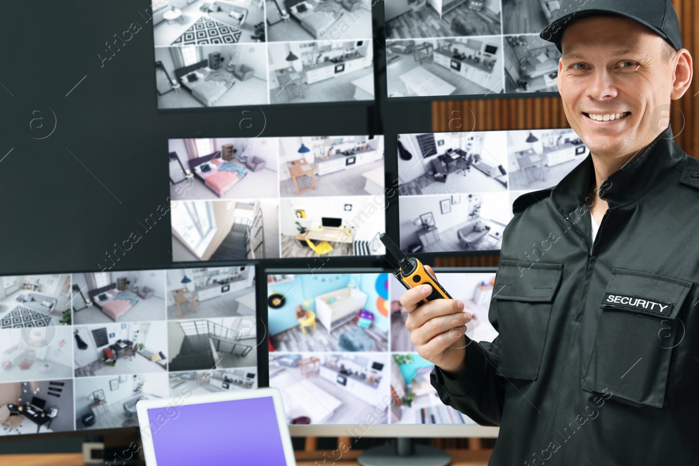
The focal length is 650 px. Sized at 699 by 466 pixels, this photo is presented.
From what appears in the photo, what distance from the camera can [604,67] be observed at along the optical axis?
3.40ft

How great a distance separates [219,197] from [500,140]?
34.8 inches

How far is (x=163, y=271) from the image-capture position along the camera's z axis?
1.94 meters

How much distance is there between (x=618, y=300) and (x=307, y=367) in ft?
3.71

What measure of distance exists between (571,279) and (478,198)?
3.06 ft

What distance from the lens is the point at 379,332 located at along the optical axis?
1.94m

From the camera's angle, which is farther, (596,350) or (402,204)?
(402,204)

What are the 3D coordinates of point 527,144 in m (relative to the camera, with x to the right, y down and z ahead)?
(0.55, -0.27, 2.00)

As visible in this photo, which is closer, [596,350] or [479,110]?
[596,350]

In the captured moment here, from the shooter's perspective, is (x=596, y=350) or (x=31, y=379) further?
(x=31, y=379)

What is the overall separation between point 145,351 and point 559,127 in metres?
1.45

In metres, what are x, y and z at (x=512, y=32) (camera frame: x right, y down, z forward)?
(0.50, -0.62, 2.00)

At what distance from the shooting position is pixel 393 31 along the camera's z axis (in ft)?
6.62

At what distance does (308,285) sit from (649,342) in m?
1.14

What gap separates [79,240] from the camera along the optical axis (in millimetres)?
2101

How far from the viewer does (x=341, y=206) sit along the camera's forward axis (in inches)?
79.4

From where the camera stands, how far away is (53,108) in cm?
208

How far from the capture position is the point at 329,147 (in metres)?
2.02

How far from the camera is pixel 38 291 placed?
1.90 m

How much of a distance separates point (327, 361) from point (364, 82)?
862 mm

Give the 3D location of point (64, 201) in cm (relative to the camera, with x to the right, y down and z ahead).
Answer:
(-91, -10, 209)
